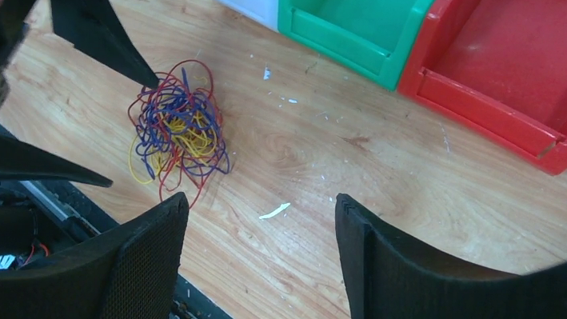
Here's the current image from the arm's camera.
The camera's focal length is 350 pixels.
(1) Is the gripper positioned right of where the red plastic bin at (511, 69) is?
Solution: No.
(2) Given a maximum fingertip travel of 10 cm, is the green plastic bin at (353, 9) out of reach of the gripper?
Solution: Yes.
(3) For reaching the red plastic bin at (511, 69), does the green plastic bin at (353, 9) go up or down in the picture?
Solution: Down.
